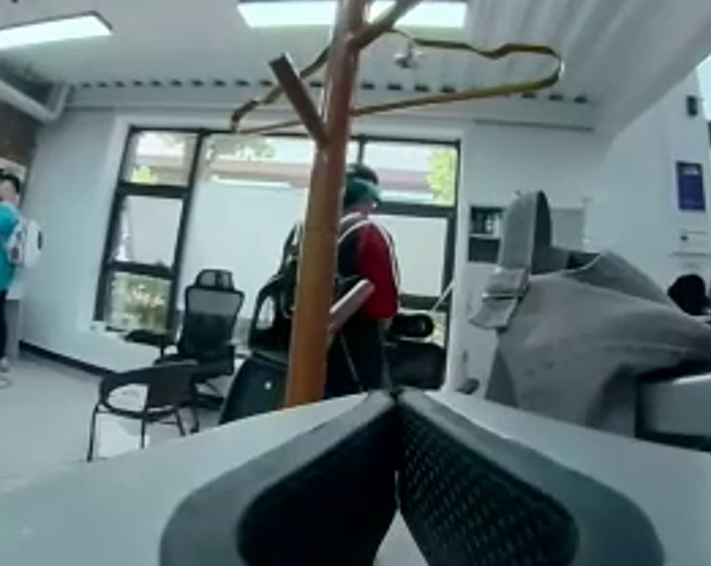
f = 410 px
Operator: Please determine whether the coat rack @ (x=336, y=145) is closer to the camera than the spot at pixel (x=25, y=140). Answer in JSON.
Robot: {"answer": true}
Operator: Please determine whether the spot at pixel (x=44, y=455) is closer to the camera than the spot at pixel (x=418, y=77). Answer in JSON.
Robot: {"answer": true}
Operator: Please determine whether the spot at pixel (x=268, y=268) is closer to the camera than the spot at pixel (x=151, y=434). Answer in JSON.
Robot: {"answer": false}
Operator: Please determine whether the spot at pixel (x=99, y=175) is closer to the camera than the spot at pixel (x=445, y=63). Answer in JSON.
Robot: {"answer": false}
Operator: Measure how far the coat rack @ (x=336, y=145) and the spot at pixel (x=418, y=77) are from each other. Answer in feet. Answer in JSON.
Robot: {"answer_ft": 10.6}
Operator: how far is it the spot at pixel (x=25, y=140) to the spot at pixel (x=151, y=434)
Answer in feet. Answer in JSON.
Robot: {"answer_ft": 11.6}
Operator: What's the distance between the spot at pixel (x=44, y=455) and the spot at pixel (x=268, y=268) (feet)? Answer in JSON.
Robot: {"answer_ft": 7.5}
